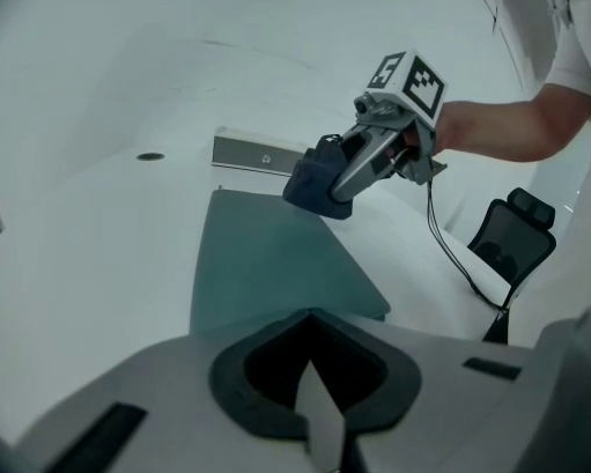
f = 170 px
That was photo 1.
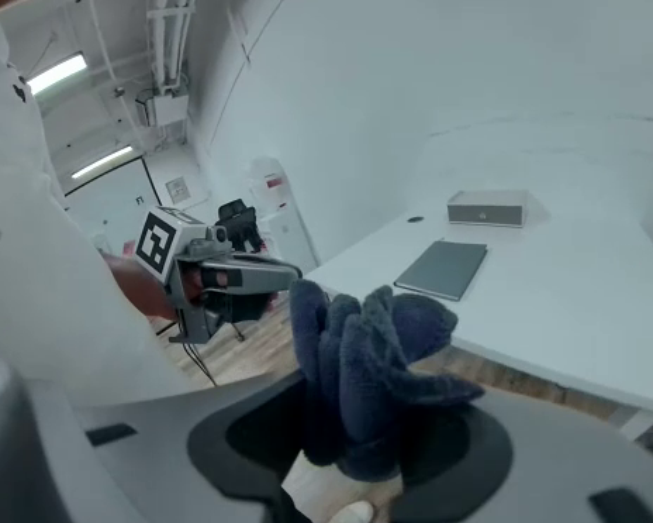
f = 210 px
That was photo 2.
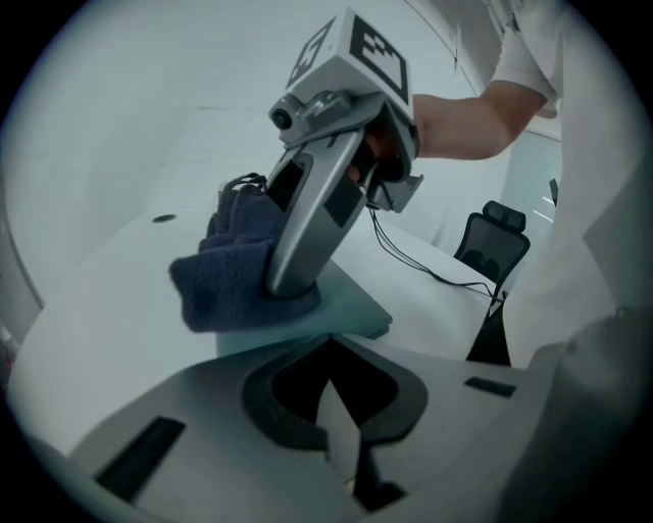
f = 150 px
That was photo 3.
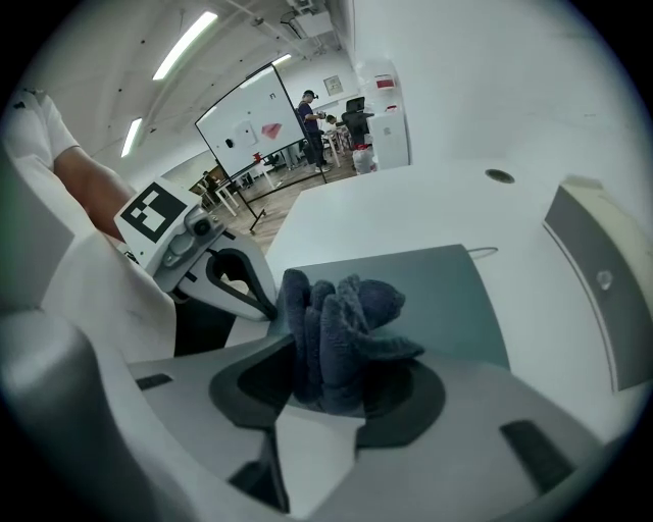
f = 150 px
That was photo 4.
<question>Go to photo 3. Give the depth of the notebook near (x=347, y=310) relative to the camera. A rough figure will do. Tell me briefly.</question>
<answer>Maybe 6 inches.</answer>
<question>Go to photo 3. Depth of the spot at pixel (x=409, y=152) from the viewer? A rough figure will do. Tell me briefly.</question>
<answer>It's about 4 inches away.</answer>
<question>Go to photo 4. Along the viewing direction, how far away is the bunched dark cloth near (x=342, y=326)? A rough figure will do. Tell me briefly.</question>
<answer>I'd estimate 3 inches.</answer>
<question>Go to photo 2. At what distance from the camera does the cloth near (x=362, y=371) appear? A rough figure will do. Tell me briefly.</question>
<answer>3 inches from the camera.</answer>
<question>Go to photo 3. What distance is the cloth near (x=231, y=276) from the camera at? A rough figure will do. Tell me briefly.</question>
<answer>Somewhere near 3 inches.</answer>
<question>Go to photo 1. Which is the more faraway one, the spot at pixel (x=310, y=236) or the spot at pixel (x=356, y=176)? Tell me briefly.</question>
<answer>The farther one is the spot at pixel (x=310, y=236).</answer>
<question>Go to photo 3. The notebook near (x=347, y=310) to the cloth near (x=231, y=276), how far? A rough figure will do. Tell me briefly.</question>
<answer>It's about 4 inches.</answer>
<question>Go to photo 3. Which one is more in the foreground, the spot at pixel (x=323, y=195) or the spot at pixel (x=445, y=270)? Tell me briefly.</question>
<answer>The spot at pixel (x=323, y=195), it seems.</answer>
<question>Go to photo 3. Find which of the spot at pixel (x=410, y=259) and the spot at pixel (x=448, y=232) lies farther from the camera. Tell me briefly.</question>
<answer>I think the spot at pixel (x=448, y=232).</answer>
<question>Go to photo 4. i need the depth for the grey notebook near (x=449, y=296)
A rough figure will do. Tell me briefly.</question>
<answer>About 4 inches from the camera.</answer>
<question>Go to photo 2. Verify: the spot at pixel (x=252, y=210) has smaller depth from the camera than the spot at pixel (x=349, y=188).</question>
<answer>Nope.</answer>
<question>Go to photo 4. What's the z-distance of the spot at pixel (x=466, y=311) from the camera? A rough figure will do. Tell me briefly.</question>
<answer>About 4 inches from the camera.</answer>
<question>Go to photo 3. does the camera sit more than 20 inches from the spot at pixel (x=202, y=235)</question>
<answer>Nope.</answer>
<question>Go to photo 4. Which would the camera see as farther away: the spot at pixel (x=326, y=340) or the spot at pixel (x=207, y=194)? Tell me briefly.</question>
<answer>The spot at pixel (x=207, y=194), it's more distant.</answer>
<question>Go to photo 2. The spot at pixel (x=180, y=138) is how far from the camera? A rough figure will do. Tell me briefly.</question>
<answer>About 152 inches from the camera.</answer>
